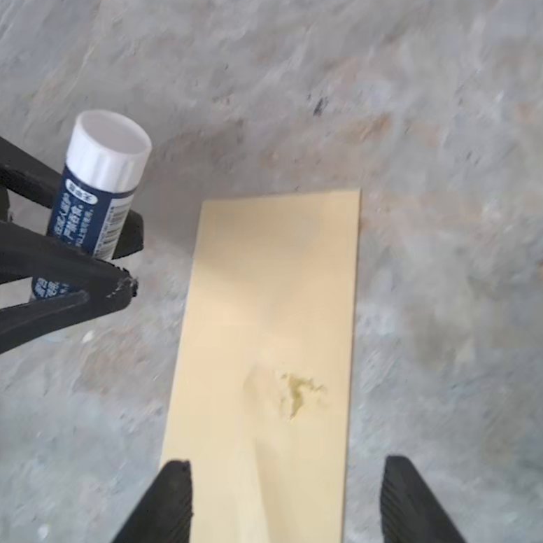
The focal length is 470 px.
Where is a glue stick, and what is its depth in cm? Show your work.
Position in the image: (108, 145)
Opposite edges: (74, 245), (120, 115)
Span in pixels = sqrt((120 - 74)^2 + (245 - 115)^2) = 138 px
Physical span: about 4.5 cm
Distance from the camera = focal length * physical span / span in pixels = 470 * 4.5 / 138 = 15.3 cm
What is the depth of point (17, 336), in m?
0.170
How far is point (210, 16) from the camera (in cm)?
39.7
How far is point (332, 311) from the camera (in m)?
0.259
